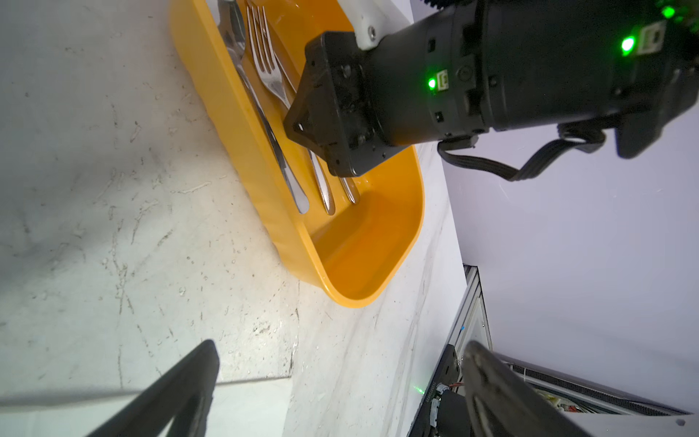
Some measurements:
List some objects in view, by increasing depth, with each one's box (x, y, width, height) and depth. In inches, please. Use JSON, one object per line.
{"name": "silver metal fork", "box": [247, 5, 88, 210], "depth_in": 7.9}
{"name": "yellow plastic tray", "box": [170, 0, 254, 308], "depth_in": 9.6}

